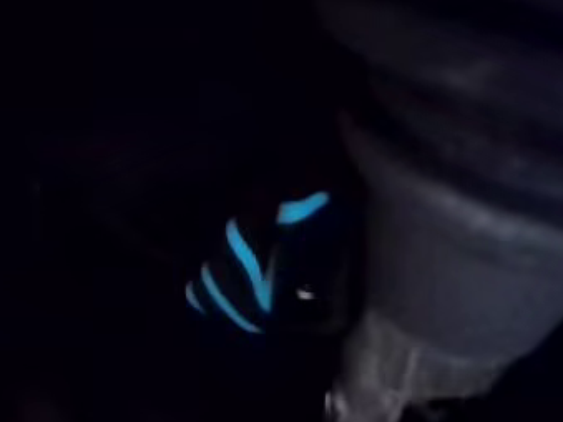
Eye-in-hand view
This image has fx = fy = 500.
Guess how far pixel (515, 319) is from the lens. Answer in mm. 77 mm
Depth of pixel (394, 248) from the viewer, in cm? 7.6 cm
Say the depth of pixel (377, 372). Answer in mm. 91 mm
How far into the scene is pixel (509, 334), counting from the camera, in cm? 7.9 cm
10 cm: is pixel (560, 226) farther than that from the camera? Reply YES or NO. NO
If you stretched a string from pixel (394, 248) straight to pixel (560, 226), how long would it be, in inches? 0.9 in
